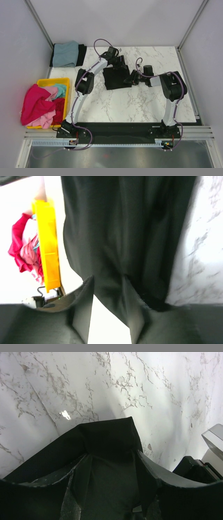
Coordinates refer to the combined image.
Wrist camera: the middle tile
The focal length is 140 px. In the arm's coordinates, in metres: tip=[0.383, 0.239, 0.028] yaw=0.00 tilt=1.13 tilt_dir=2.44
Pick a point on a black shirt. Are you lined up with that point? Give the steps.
Black shirt: pixel (122, 228)
Where the gripper would land if lowered vertically: (115, 277)
Error right in the image ~ 0.009 m
Error up in the image ~ 0.054 m
Image right, in the arm's axes = (cos(yaw), sin(yaw)) = (cos(0.00), sin(0.00)) = (1.000, 0.000)
Image up, in the arm's axes = (-sin(yaw), cos(yaw)) = (0.000, 1.000)
Move = error right * image right + error up * image up = 0.009 * (1.000, 0.000) + 0.054 * (0.000, 1.000) = (0.009, 0.054) m
New position = tip + move = (0.383, 0.239) + (0.009, 0.054) = (0.392, 0.293) m
Distance to move = sqrt(0.009**2 + 0.054**2) = 0.055 m
Lined up (within 0.02 m)? 0.055 >= 0.02, so no
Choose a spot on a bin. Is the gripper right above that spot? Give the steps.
Bin: pixel (47, 246)
Where the gripper would land if lowered vertically: (115, 277)
Error right in the image ~ -0.443 m
Error up in the image ~ -0.013 m, ignoring height (the point only appears above the landing spot because of the viewpoint)
Image right, in the arm's axes = (cos(yaw), sin(yaw)) = (cos(0.00), sin(0.00)) = (1.000, 0.000)
Image up, in the arm's axes = (-sin(yaw), cos(yaw)) = (0.000, 1.000)
Move = error right * image right + error up * image up = -0.443 * (1.000, 0.000) + (-0.013) * (0.000, 1.000) = (-0.443, -0.013) m
New position = tip + move = (0.383, 0.239) + (-0.443, -0.013) = (-0.060, 0.226) m
Distance to move = sqrt((-0.443)**2 + (-0.013)**2) = 0.443 m
Lined up (within 0.02 m)? 0.443 >= 0.02, so no
